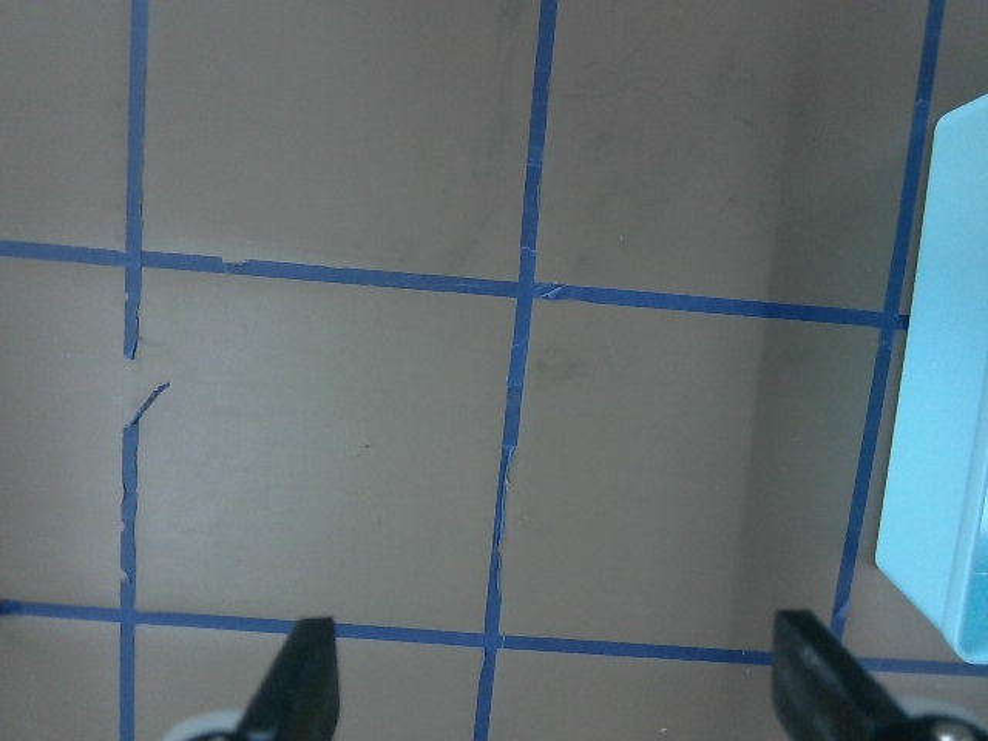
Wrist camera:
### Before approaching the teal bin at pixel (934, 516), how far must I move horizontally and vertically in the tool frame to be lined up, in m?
right: 0.246, then down: 0.058

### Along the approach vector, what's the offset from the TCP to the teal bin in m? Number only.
0.260

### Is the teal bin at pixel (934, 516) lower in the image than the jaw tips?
no

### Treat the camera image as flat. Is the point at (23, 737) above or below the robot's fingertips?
below

